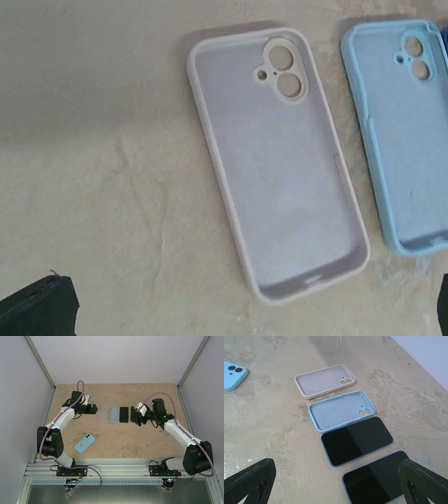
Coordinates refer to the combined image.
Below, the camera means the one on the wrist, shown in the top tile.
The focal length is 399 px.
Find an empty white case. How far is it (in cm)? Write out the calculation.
Position in the image: (276, 160)
Opposite edges: (238, 33), (316, 290)
Size in pixels = sqrt((316 - 238)^2 + (290 - 33)^2) = 269 px
True size ≈ 15.6 cm
Distance from the camera = focal length * true size / size in pixels = 399 * 15.6 / 269 = 23.1 cm
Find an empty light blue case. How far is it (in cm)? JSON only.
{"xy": [412, 135], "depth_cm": 26.3}
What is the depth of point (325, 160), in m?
0.244
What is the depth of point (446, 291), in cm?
9.1
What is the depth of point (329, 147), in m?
0.247
